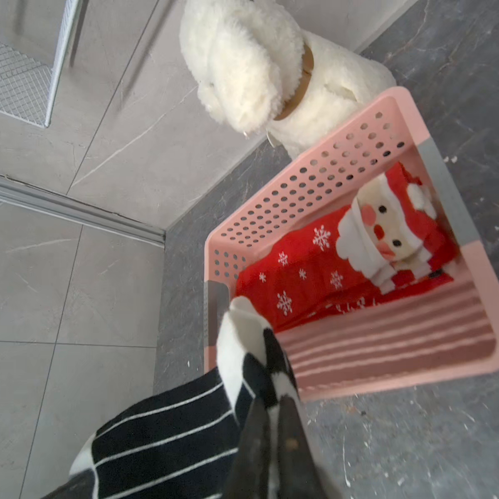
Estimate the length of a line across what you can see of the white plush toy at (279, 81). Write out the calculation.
Real span: about 15.9 cm
Edge pixels: (181, 22), (344, 120)
Span in pixels = sqrt((344 - 181)^2 + (120 - 22)^2) = 190 px
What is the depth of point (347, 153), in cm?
29.2
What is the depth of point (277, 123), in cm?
29.6
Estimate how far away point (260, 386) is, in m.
0.095
